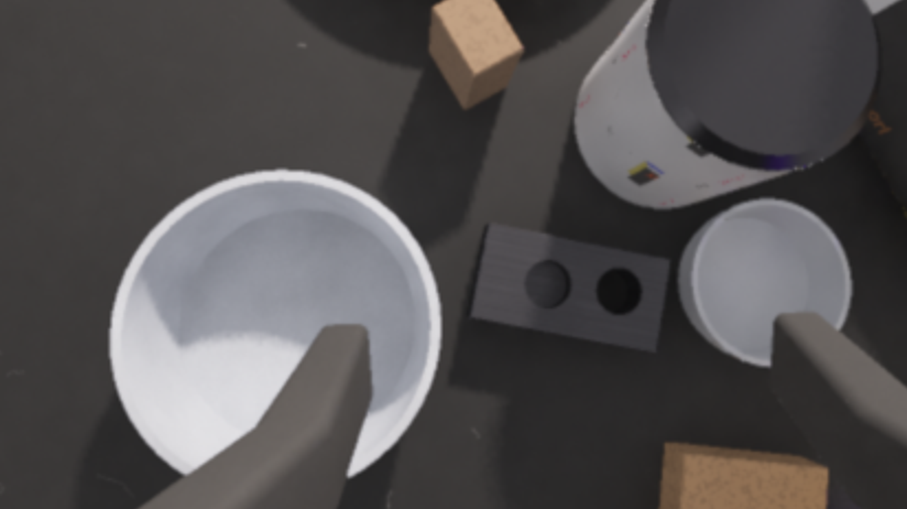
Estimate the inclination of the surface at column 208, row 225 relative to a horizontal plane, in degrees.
around 83°
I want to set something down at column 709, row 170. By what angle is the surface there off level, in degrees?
around 90°
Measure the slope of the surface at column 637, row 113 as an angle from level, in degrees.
around 90°
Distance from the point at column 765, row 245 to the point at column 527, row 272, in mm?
around 109 millimetres
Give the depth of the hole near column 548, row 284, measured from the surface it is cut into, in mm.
around 11 millimetres
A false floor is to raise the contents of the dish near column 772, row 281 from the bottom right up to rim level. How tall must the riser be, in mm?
around 24 millimetres
